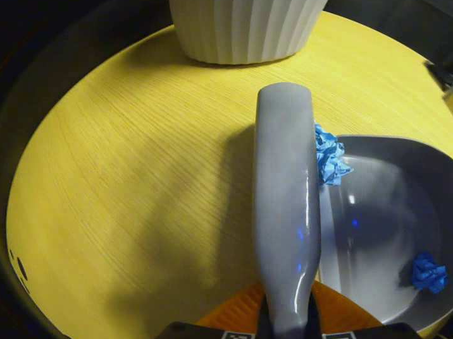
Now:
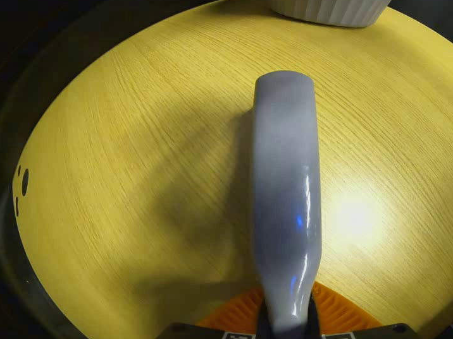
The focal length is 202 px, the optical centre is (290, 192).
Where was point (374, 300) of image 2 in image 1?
hidden
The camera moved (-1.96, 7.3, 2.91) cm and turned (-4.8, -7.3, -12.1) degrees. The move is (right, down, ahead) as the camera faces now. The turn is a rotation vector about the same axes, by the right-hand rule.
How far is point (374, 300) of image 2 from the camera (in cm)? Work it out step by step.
Match in image 1: hidden, so can't triangulate
Depth by eye ≈ 16.0 cm
